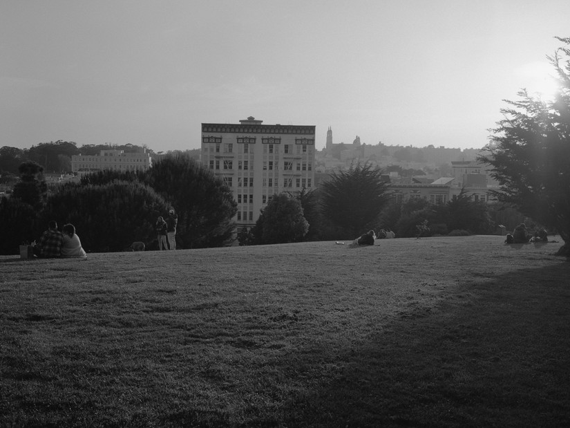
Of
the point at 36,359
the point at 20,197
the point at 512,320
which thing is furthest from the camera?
the point at 20,197

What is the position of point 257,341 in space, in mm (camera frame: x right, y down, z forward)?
(-436, 2011, 9068)

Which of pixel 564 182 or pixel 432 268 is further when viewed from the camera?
pixel 564 182

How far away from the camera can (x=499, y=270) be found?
16491 millimetres

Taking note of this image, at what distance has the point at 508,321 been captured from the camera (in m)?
10.4

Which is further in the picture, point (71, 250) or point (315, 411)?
point (71, 250)

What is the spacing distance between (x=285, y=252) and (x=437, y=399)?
1464cm

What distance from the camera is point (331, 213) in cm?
6788

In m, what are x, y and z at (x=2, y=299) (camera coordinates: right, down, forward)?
(-5.64, 1.70, 11.57)

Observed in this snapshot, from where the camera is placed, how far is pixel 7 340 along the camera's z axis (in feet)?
29.5

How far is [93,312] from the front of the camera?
418 inches

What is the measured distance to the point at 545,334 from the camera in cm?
970

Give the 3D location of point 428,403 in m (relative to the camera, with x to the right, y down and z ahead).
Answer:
(1.77, 2.34, 7.03)

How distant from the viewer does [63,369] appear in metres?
7.89

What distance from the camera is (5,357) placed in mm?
8273

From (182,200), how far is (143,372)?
165 ft

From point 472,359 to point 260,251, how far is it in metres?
14.6

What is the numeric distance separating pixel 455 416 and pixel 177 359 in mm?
3915

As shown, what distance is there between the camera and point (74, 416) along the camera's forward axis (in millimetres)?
6640

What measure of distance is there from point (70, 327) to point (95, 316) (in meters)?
0.72

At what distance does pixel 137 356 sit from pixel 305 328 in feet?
9.32

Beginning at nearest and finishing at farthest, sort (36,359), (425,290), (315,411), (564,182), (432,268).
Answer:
1. (315,411)
2. (36,359)
3. (425,290)
4. (432,268)
5. (564,182)

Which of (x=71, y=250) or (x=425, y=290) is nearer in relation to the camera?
(x=425, y=290)
